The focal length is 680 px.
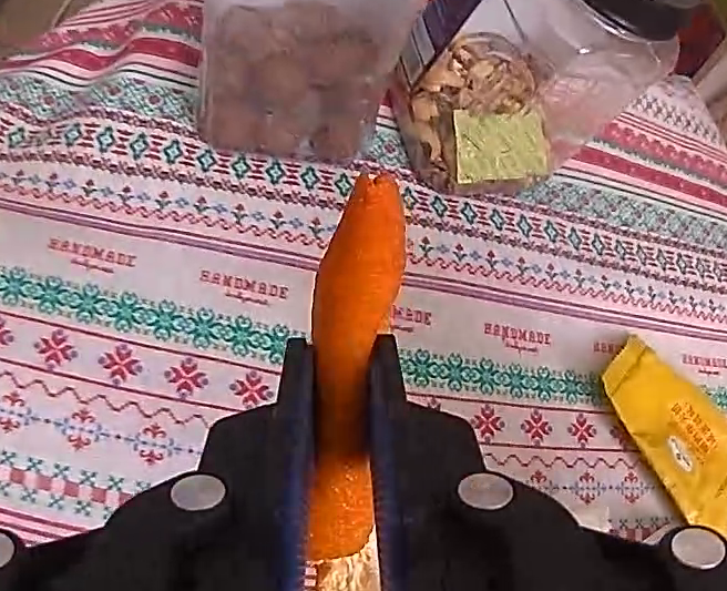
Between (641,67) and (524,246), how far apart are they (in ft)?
0.40

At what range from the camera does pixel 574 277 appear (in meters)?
0.37

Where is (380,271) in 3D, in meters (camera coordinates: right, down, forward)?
(0.003, -0.004, 0.116)

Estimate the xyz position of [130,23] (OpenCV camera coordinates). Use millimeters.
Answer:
(-142, -161, 372)

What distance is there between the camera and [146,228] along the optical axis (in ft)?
1.01

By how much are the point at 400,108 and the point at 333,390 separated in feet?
0.93

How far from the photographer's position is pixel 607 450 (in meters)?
0.34

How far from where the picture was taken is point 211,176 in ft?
1.08

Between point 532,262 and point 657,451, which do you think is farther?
point 532,262

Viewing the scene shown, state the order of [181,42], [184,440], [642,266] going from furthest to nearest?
[642,266] > [181,42] > [184,440]

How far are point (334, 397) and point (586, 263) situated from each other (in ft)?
0.99

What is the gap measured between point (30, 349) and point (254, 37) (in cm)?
16.1

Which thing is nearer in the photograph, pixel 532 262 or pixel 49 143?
pixel 49 143

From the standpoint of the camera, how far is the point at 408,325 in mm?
328

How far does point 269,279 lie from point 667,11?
214mm

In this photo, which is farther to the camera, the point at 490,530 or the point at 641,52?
the point at 641,52

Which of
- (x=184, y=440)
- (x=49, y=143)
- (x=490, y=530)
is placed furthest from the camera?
(x=49, y=143)

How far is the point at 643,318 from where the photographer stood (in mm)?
385

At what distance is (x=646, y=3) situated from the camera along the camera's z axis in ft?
0.80

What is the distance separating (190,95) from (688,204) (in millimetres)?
343

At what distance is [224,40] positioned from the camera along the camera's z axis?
0.882ft

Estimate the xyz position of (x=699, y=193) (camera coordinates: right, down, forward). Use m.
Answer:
(0.248, -0.068, 0.455)

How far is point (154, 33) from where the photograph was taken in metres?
0.35
